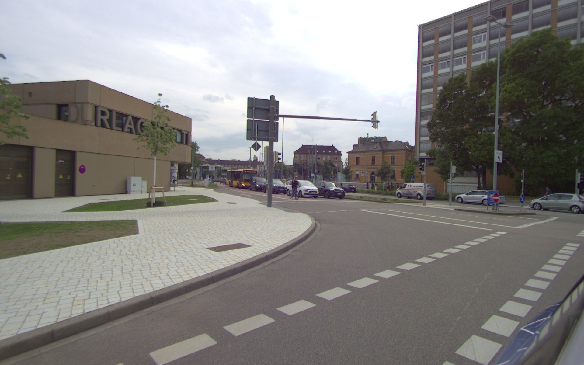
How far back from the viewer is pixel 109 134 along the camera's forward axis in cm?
2194

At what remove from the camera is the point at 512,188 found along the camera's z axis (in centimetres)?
4769

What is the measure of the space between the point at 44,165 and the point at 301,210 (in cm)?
1512

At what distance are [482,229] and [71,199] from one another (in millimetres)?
20126

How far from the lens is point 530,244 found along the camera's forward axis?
24.9 ft

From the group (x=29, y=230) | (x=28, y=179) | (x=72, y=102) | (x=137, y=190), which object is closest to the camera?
(x=29, y=230)

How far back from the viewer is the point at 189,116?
106 feet

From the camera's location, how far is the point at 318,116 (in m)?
18.6

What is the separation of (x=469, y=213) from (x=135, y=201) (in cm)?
1929

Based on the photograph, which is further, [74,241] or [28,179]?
[28,179]

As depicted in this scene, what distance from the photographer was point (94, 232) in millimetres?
8408

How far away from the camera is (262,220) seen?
1089 centimetres

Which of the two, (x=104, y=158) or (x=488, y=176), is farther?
(x=488, y=176)

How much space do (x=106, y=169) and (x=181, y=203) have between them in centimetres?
873

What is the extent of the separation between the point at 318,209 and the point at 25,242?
11.9 meters

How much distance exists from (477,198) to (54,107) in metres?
36.8

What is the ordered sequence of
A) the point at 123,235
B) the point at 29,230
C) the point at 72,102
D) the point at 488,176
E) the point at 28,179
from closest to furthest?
the point at 123,235 < the point at 29,230 < the point at 28,179 < the point at 72,102 < the point at 488,176

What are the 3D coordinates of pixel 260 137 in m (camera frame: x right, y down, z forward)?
(-1.61, -2.29, 17.44)

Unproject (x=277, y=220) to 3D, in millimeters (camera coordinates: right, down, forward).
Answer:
(-390, 1433, 10769)

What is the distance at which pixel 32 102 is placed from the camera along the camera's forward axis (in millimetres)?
21194

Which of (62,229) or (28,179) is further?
(28,179)

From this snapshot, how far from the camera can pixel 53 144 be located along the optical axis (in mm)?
17965

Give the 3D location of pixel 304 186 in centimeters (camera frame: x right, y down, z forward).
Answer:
(149, 67, 2826)
